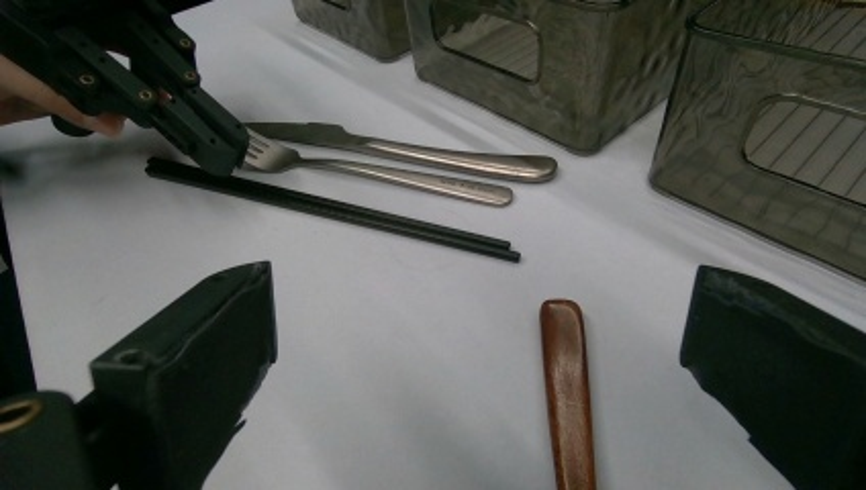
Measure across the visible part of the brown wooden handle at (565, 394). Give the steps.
Actual size ≈ 1.4 cm
Endpoints: (545, 396), (588, 392)
Size in pixels = √((588 - 545)² + (396 - 392)²) = 43 px
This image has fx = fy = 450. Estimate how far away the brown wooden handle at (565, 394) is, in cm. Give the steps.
Depth = focal length · actual size / size in pixels = 450 · 1.4 / 43 = 14.7 cm
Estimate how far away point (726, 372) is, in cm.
8.0
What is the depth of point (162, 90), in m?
0.23
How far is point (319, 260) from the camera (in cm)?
21.2
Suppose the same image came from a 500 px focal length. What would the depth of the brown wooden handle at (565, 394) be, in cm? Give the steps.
Depth = focal length · actual size / size in pixels = 500 · 1.4 / 43 = 16.3 cm
